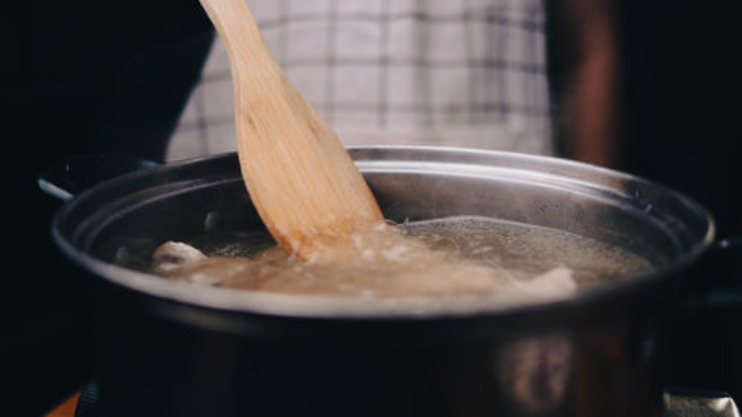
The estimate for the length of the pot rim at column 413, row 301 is 21.5 cm.
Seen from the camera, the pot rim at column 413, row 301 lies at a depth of 28.9 cm.
